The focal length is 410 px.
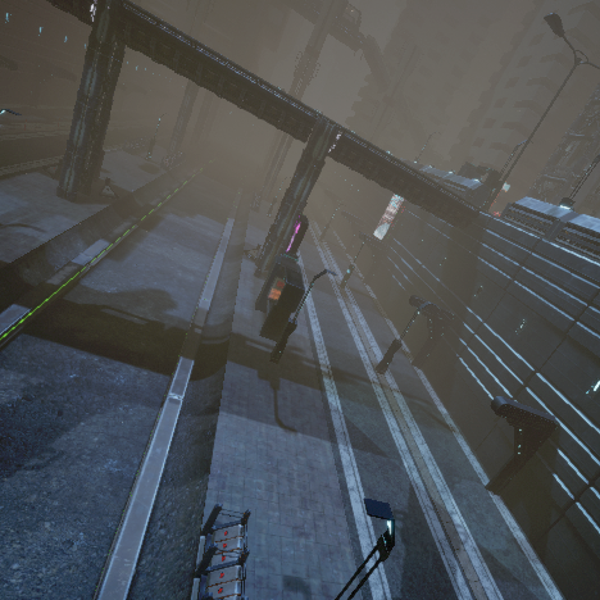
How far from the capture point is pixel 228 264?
34972 millimetres

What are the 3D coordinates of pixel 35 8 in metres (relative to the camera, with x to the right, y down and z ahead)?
(-24.50, -27.03, 44.68)

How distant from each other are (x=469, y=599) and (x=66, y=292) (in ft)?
72.3

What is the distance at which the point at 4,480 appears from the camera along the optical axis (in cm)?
1182

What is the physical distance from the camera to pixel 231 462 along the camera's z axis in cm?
1415

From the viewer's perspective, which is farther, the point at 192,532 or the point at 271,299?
the point at 271,299

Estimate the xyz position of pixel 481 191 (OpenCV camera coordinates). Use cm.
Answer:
(1561, -913, 3474)

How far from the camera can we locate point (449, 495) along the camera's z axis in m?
17.4

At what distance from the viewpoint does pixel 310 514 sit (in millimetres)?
13350

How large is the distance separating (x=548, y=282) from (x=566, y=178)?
24.8 m

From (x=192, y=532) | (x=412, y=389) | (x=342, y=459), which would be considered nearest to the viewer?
(x=192, y=532)

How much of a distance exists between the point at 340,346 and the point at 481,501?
1286cm

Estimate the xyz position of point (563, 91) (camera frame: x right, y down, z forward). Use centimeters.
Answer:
(3630, -2833, 5602)

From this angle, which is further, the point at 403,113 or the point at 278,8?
the point at 278,8

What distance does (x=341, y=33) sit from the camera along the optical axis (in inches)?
2693

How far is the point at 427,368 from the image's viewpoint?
97.5 feet

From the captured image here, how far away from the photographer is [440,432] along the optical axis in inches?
885

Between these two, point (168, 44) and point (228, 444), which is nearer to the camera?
point (228, 444)

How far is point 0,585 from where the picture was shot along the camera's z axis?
9514 mm

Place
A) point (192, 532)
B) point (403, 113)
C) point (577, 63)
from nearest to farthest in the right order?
1. point (192, 532)
2. point (577, 63)
3. point (403, 113)

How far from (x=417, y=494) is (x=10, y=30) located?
169ft

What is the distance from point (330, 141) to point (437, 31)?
2695 inches

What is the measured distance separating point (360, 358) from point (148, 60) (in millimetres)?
81228
